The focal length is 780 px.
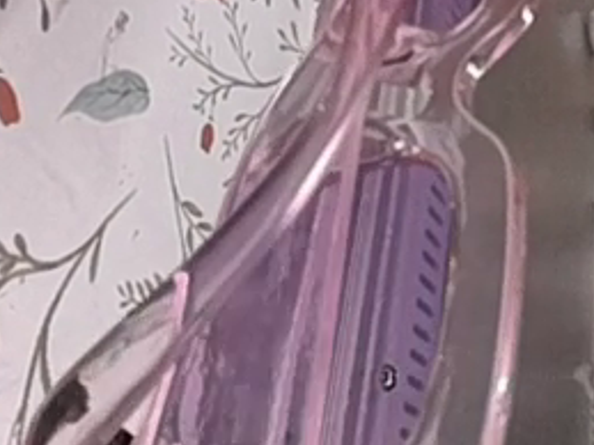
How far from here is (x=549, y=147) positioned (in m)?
0.535

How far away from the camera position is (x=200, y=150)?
8.52 inches

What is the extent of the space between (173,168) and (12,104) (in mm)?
54

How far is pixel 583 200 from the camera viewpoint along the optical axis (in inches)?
24.50

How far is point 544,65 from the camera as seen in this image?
0.548 metres

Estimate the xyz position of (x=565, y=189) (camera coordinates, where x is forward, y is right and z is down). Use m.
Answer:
(0.567, 0.202, -0.022)

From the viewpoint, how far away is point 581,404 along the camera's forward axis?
571mm

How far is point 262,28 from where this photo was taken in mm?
244

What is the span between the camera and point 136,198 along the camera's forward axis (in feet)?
0.635

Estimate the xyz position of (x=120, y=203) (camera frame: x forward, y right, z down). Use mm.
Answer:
(189, -43, -4)

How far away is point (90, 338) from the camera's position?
0.584ft

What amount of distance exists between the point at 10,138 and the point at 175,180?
0.055m

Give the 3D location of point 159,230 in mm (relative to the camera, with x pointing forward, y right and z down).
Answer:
(200, -35, 3)

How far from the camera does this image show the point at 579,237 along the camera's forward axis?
0.600 meters
